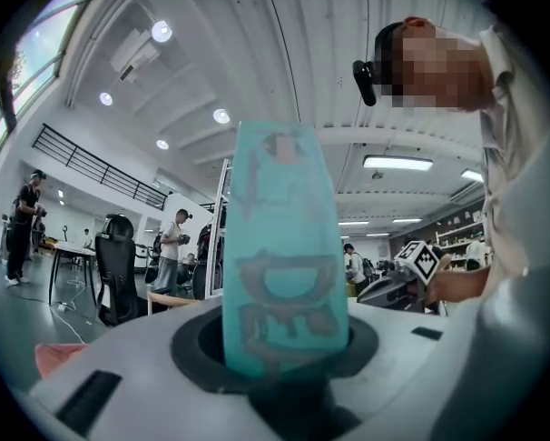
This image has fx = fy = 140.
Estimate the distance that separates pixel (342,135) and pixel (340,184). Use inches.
roughly 61.2 in
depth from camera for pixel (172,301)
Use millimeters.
roughly 630 mm
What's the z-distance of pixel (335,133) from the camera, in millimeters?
roughly 1552 mm
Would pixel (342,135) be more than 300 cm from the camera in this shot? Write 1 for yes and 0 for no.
0
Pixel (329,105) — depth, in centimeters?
roughly 130.2 cm
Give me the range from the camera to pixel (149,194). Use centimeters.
roughly 461.0 cm
